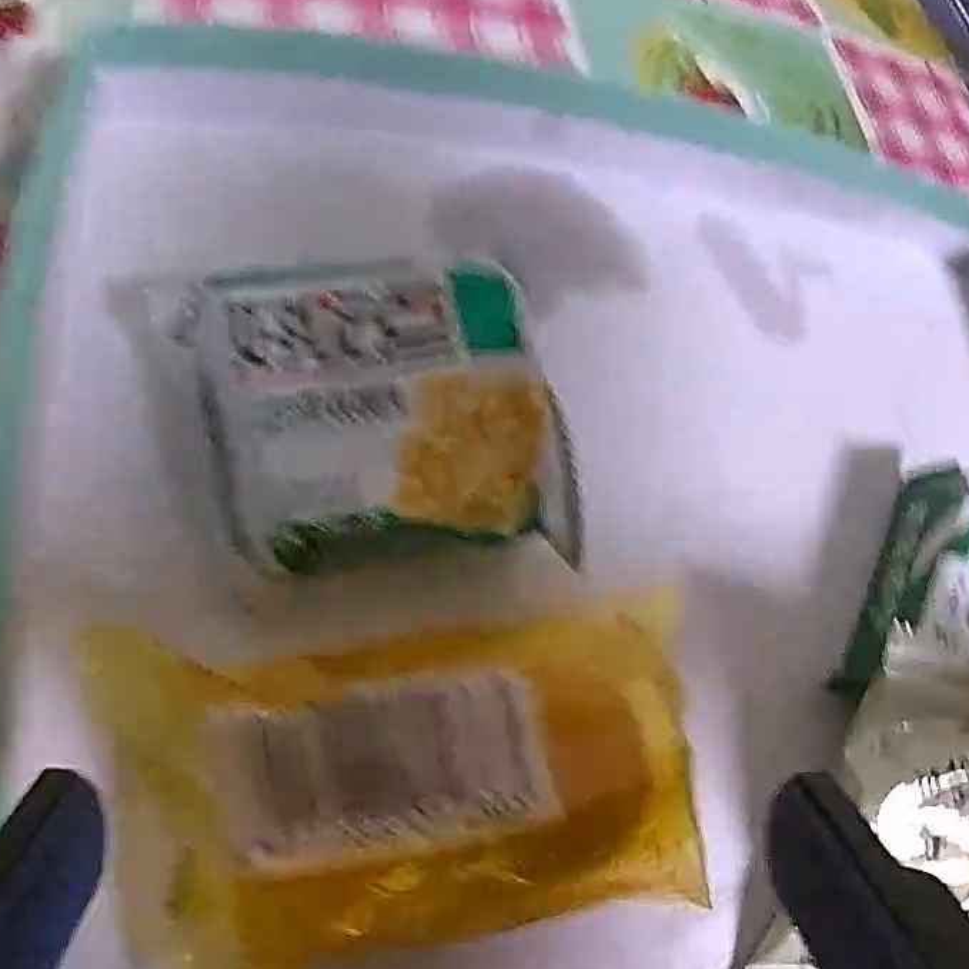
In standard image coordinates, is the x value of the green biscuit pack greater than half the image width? yes
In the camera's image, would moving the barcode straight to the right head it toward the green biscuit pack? yes
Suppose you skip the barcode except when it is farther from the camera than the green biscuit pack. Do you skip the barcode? yes
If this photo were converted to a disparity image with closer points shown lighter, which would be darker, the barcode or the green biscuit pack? the green biscuit pack
